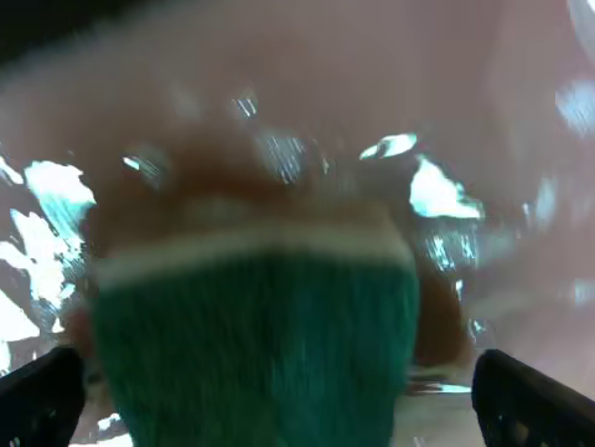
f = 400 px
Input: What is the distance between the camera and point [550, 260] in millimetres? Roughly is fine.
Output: 99 mm
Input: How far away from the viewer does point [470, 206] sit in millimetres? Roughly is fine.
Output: 91 mm
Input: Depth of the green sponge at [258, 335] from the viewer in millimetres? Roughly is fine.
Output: 78 mm
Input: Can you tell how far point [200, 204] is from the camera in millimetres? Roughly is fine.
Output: 80 mm
